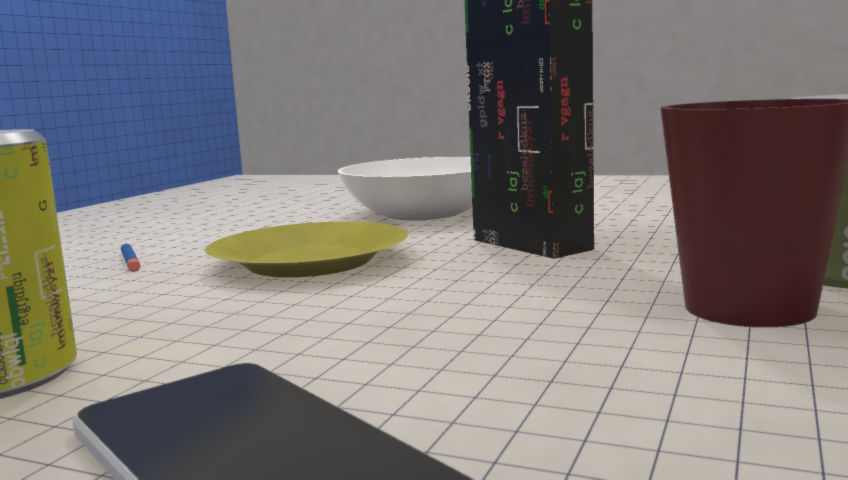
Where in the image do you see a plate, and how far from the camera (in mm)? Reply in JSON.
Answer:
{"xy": [307, 247], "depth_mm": 593}

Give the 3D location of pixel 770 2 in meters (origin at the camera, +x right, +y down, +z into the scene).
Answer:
(1.302, -0.892, 2.956)

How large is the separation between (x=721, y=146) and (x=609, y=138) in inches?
123.47

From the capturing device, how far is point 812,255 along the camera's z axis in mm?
364

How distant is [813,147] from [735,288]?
0.239 feet

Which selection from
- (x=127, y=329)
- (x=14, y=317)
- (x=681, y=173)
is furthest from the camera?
(x=127, y=329)

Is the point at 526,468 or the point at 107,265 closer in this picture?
the point at 526,468

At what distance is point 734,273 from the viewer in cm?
37.0

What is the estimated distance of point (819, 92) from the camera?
2926 mm

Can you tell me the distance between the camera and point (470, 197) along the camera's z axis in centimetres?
68.7

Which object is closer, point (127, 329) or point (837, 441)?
point (837, 441)

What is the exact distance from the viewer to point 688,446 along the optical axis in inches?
10.25

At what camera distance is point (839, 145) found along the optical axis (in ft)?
1.153

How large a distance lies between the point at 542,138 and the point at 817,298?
0.206m

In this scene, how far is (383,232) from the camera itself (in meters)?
0.585

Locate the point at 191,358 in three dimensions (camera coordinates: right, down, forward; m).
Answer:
(-0.110, 0.056, 0.371)

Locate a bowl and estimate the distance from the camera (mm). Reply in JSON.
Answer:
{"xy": [412, 190], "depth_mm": 663}

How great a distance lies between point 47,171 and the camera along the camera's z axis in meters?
0.348

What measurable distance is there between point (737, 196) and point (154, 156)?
2.664ft
